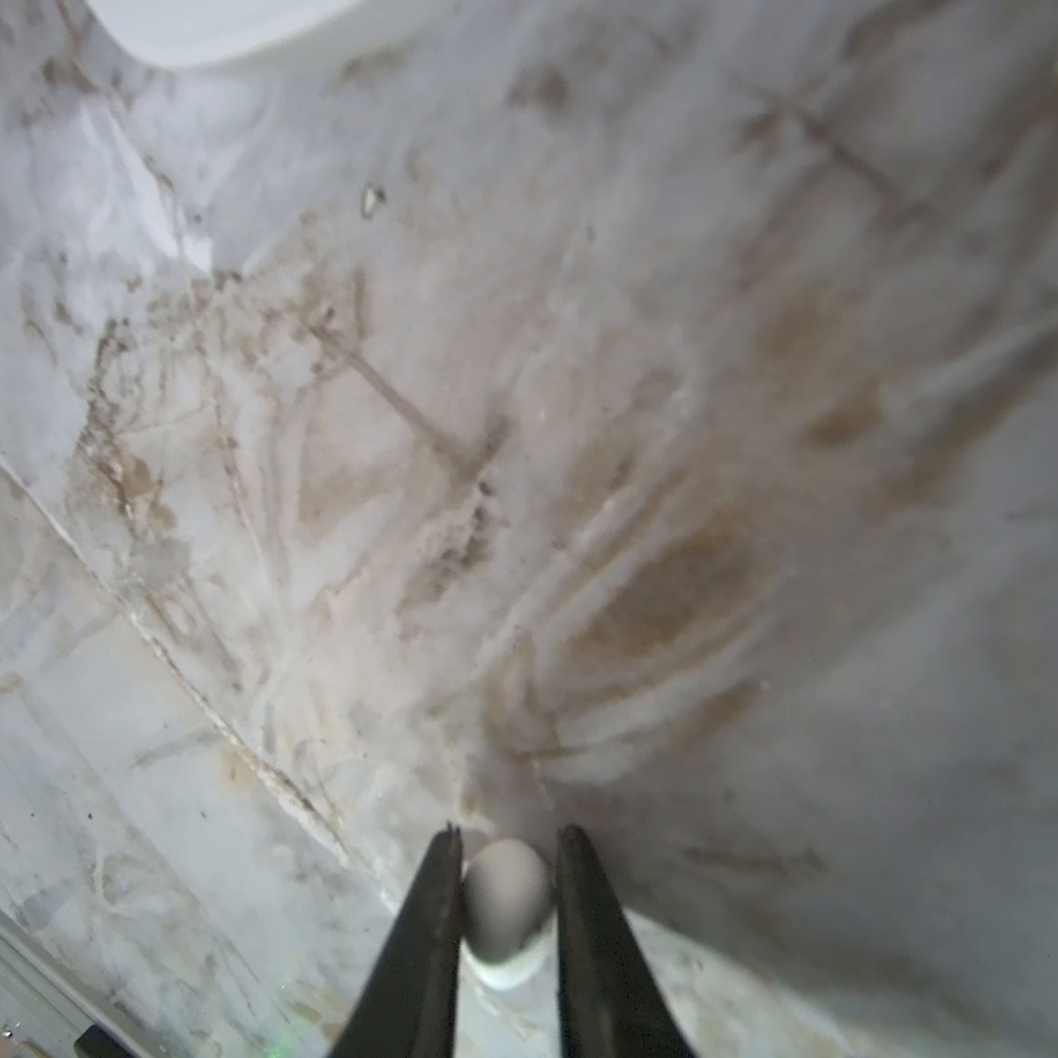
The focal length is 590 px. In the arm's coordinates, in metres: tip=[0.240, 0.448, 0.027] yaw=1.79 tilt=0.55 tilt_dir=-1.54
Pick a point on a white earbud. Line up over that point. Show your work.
White earbud: pixel (506, 904)
Where the gripper would land: (513, 863)
Error right in the picture ≈ 0.001 m
Error up in the picture ≈ -0.003 m
Picture right, in the arm's axes = (cos(yaw), sin(yaw)) = (cos(1.79), sin(1.79)) = (-0.217, 0.976)
Picture up, in the arm's axes = (-sin(yaw), cos(yaw)) = (-0.976, -0.217)
Move = error right * picture right + error up * picture up = 0.001 * (-0.217, 0.976) + (-0.003) * (-0.976, -0.217) = (0.003, 0.002) m
Goal = tip + move = (0.240, 0.448) + (0.003, 0.002) = (0.243, 0.450) m
Distance to move = sqrt(0.003^2 + 0.002^2) = 0.004 m
Already lined up (within 0.02 m)? 0.004 < 0.02, so yes
